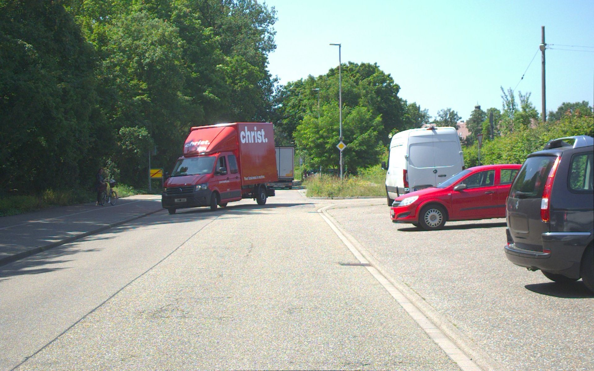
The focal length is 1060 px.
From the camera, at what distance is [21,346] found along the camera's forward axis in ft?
30.7

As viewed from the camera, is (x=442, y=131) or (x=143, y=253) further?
(x=442, y=131)

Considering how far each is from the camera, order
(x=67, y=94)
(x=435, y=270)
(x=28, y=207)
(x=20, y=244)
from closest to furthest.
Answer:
1. (x=435, y=270)
2. (x=20, y=244)
3. (x=28, y=207)
4. (x=67, y=94)

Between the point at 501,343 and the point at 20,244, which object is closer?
the point at 501,343

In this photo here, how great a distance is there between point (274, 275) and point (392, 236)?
8.11 m

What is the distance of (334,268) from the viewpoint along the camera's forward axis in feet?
54.5

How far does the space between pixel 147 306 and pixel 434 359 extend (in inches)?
171

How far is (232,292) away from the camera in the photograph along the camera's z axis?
13241 millimetres

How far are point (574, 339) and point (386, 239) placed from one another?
13262 mm

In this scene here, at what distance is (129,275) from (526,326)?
7.31 m

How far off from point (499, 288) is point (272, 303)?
2962 mm

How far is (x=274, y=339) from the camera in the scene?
9.61 meters

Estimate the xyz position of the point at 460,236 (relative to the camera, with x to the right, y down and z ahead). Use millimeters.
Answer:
(3465, 1144, 22252)

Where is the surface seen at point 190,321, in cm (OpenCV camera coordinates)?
(-106, 141, 1073)

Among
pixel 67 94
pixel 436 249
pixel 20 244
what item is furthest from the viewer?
pixel 67 94

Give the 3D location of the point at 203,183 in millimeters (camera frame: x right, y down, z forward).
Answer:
(-3425, 73, 39538)

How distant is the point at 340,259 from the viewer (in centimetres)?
1832

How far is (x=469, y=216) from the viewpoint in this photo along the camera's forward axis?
24.8 m

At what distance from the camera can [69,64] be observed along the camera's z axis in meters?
47.2

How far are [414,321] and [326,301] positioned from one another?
5.75 ft

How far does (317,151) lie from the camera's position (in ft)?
256

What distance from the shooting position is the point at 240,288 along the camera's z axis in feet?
44.8
